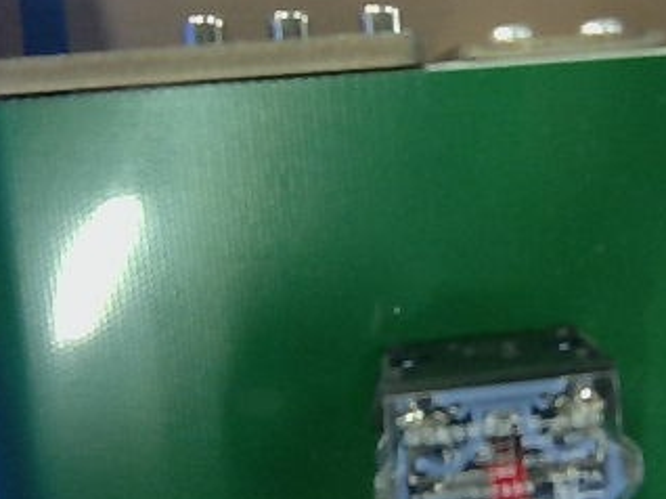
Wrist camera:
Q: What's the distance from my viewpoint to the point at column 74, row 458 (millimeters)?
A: Roughly 162 mm
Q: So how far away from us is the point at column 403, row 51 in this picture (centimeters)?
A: Roughly 14.9 cm
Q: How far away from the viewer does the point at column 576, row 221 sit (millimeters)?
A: Roughly 151 mm
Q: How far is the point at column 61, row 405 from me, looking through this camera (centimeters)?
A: Roughly 16.1 cm
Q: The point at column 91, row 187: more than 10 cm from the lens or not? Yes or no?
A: Yes
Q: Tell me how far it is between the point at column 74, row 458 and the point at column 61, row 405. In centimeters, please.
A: Roughly 0.9 cm
